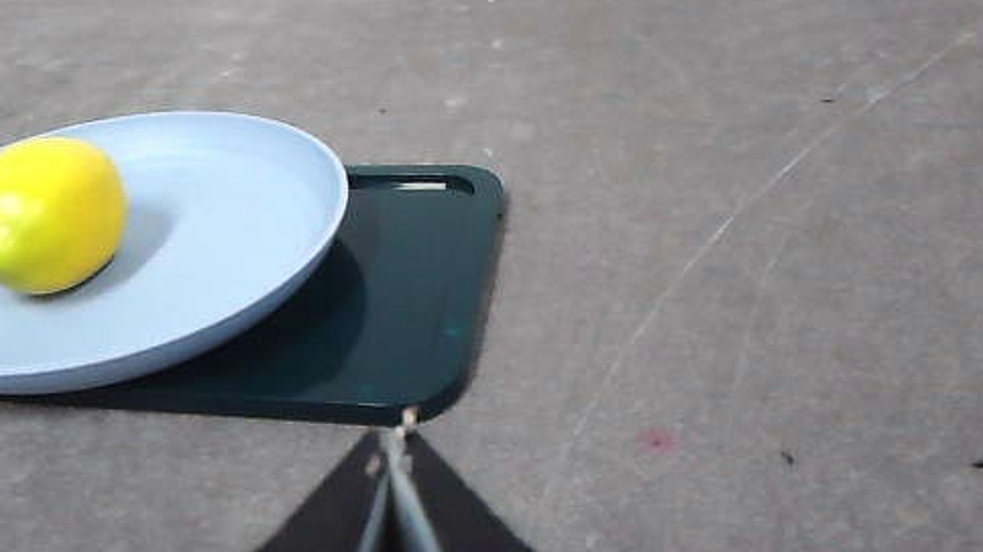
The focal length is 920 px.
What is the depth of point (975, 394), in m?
0.29
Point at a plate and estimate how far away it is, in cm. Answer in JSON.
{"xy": [233, 229], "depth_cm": 38.9}
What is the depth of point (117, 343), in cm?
33.8
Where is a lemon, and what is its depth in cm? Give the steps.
Location: (41, 210)
Opposite edges: (42, 137), (42, 296)
Size in the image = 296 - 137 = 159 px
True size ~ 6.3 cm
Depth = focal length * true size / size in the image = 920 * 6.3 / 159 = 36.5 cm
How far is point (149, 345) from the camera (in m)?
0.30
